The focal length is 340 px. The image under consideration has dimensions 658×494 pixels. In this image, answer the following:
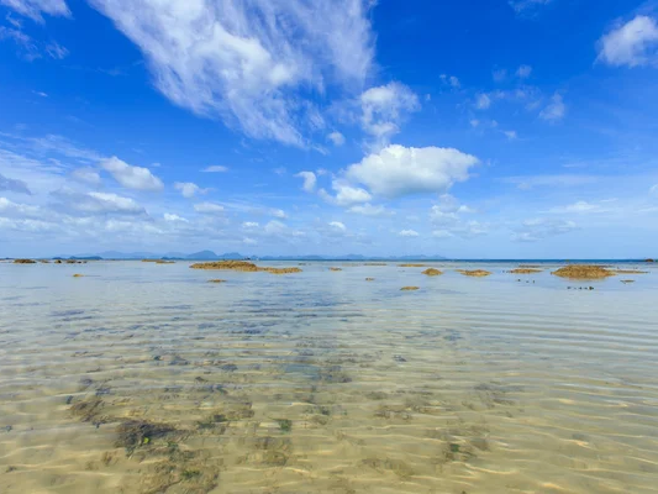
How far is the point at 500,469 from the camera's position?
5.40 meters

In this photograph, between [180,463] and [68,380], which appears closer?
[180,463]

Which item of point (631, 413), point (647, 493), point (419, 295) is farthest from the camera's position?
point (419, 295)

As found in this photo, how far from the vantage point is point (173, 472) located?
528 cm

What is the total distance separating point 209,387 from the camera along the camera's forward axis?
28.5ft

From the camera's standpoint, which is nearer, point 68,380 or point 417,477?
point 417,477

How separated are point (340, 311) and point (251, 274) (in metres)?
36.5

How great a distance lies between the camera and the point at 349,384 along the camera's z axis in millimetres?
8959

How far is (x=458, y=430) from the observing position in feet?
21.6

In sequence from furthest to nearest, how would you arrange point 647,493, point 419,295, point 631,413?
point 419,295 → point 631,413 → point 647,493

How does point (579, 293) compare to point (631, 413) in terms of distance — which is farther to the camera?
point (579, 293)

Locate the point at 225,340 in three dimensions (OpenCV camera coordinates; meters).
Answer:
(-4.09, 3.72, 13.43)

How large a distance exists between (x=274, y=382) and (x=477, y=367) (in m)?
6.06

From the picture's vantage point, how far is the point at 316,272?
65721 millimetres

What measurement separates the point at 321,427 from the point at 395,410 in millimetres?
1762

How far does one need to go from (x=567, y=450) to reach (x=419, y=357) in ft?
17.9

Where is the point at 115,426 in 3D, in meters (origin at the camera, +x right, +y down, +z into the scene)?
(-4.18, 3.54, 6.64)

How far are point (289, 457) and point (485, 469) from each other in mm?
3157

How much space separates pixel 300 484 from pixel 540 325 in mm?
15523

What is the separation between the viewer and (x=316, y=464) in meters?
5.50

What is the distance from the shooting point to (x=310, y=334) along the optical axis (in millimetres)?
14647

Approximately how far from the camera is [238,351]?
39.2 feet

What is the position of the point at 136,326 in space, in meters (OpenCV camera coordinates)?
(-8.85, 3.71, 15.62)
